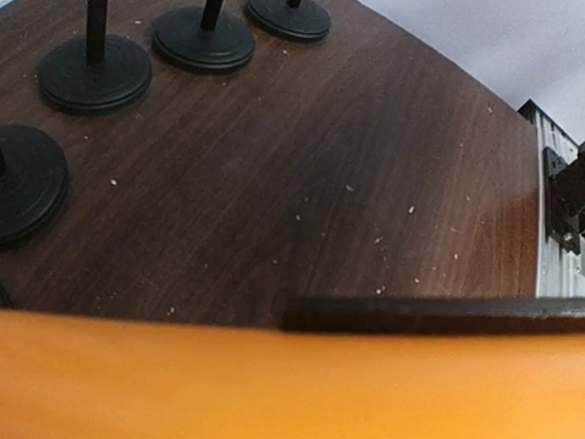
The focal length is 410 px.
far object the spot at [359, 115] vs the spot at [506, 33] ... the spot at [506, 33]
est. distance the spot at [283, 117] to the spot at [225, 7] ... 20 cm
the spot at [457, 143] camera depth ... 49 cm
